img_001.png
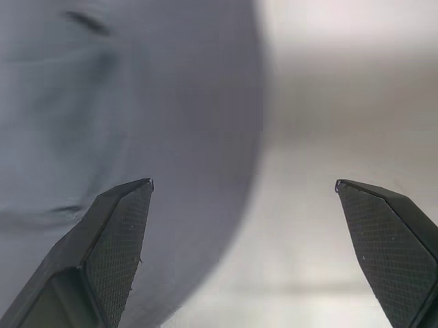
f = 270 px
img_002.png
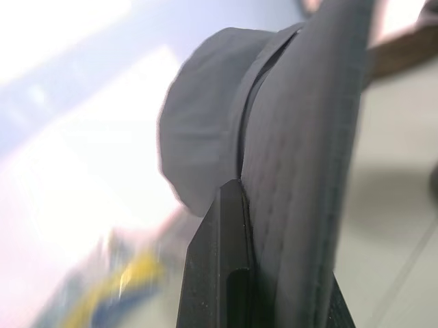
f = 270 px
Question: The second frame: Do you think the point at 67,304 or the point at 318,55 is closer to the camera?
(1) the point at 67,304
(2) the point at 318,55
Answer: 2

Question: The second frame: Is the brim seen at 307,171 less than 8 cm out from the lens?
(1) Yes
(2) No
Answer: 1

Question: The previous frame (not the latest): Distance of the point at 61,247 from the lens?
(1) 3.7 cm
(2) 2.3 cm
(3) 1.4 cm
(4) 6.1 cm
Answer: 4

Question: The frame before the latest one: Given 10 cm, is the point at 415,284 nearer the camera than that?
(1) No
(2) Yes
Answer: 2

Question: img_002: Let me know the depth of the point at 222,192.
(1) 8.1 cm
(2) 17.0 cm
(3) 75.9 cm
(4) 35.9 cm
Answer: 1

